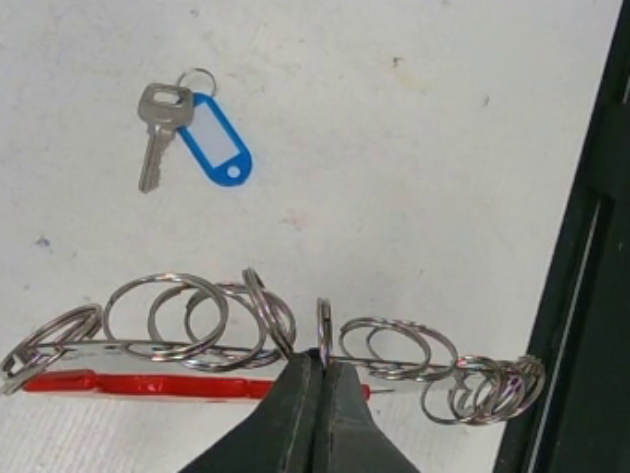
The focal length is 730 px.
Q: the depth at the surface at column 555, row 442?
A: about 32.8 centimetres
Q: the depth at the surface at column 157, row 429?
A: about 30.1 centimetres
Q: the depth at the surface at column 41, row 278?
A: about 31.1 centimetres
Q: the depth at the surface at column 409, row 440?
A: about 31.7 centimetres
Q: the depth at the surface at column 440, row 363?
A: about 32.8 centimetres
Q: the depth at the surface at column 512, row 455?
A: about 32.6 centimetres
